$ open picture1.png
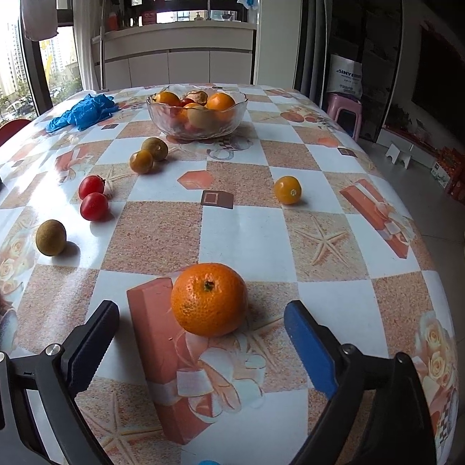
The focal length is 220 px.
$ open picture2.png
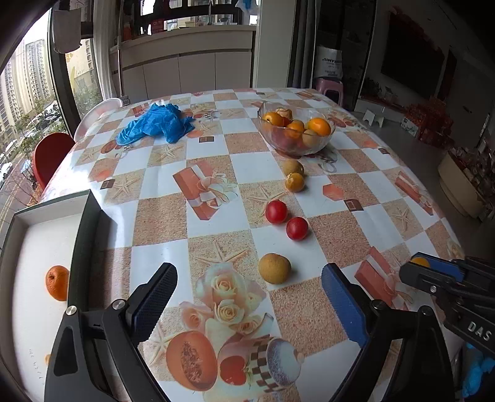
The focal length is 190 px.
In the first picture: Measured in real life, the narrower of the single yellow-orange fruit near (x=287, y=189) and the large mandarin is the single yellow-orange fruit.
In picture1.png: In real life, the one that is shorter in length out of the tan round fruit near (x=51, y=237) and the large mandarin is the tan round fruit.
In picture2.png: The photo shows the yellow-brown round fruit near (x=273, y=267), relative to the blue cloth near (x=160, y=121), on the right.
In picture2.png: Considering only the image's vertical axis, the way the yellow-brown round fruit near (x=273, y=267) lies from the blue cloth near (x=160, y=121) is down.
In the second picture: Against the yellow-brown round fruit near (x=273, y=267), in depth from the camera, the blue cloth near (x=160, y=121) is farther.
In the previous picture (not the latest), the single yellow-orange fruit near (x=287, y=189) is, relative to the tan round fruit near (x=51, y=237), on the right.
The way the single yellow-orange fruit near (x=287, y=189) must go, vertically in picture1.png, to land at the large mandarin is down.
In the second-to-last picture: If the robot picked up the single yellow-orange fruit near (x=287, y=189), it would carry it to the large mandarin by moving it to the left in the frame.
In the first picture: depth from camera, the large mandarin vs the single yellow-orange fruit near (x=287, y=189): closer
